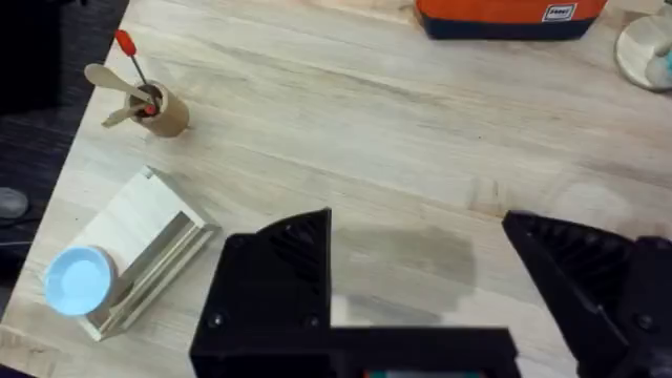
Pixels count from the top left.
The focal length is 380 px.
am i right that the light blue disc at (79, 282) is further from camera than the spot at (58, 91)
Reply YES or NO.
NO

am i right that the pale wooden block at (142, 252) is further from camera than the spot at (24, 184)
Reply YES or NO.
NO

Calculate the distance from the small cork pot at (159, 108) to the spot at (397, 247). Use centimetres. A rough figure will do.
My estimate is 35 centimetres.

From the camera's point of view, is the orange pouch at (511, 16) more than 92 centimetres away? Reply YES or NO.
NO

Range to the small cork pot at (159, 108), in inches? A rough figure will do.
I'd estimate 19 inches.

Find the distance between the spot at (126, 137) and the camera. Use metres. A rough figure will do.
Roughly 0.54 metres from the viewpoint.

